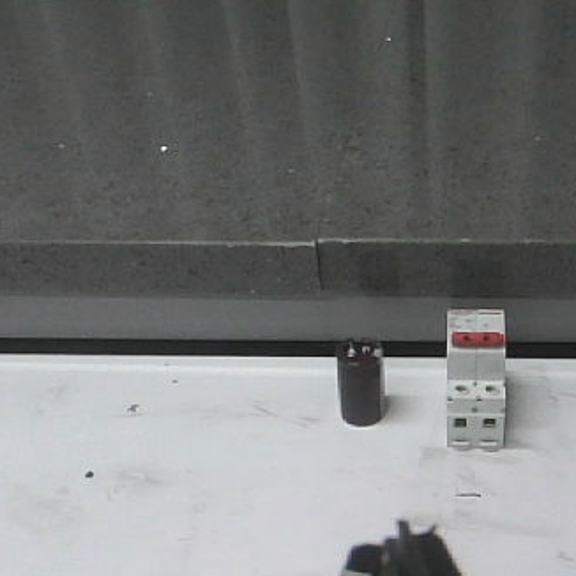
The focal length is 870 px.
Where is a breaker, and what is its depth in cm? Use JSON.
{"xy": [474, 393], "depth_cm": 52.5}
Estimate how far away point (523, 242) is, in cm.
55.5
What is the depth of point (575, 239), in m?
0.554
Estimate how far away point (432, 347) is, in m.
0.626
